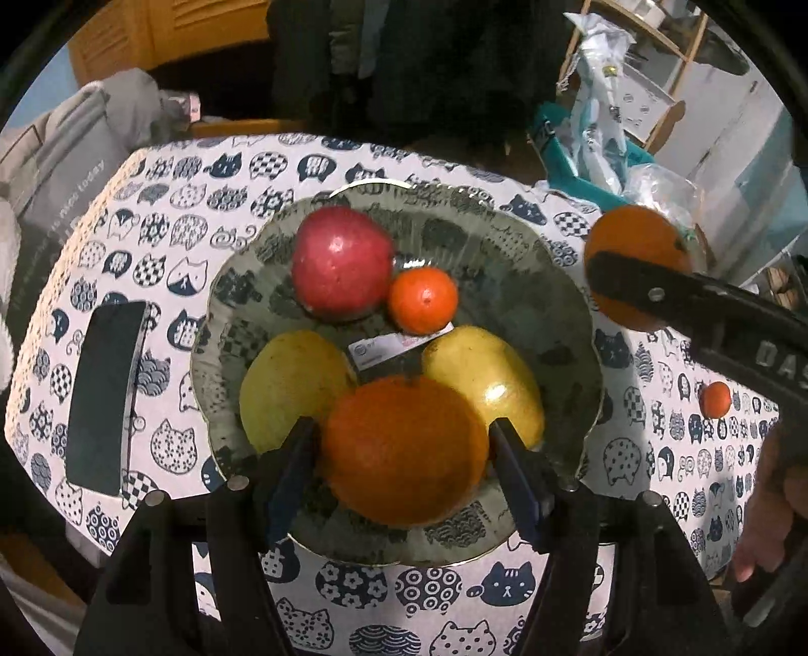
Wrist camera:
> If the white sticker label at (366, 351) marks the destination, how far should the red apple at (343, 254) travel left/right, up/down and forward/back as the camera sees it?
(A) right 7 mm, up 54 mm, forward 49 mm (B) right 7 mm, down 54 mm, forward 49 mm
(B) right 7 mm, down 54 mm, forward 49 mm
> Going by the photo, to move the yellow fruit at (469, 358) to where the red apple at (343, 254) is, would you go right or left?
(A) right (B) left
(B) left
> In this image, would the plate at (514, 292) be right or left of the red apple at (343, 254)?
(A) left (B) right
(B) right
> is the yellow fruit at (469, 358) down or up from the red apple at (343, 254) in the frame
(A) down (B) up
(A) down
> Does the red apple at (343, 254) have a width below 32 mm?
(A) No (B) Yes
(A) No
